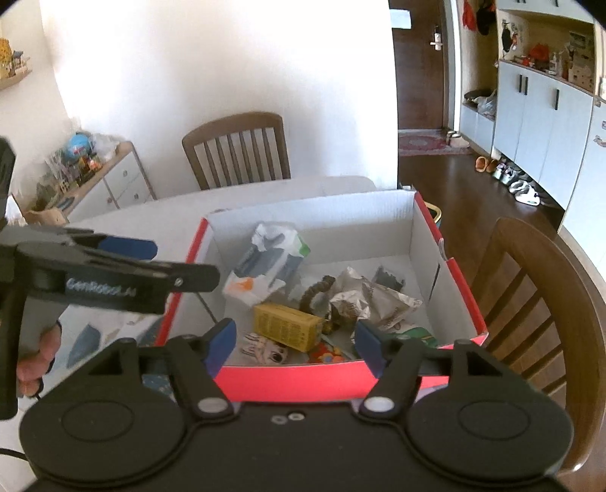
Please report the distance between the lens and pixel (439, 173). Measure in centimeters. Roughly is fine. 197 centimeters
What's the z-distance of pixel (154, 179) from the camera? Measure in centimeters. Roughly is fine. 131 centimeters
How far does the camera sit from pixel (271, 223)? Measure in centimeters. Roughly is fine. 36 centimeters
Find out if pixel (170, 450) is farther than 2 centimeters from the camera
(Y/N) Y
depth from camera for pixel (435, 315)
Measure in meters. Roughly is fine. 0.28 meters
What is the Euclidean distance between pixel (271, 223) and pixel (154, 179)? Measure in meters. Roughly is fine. 1.24 meters
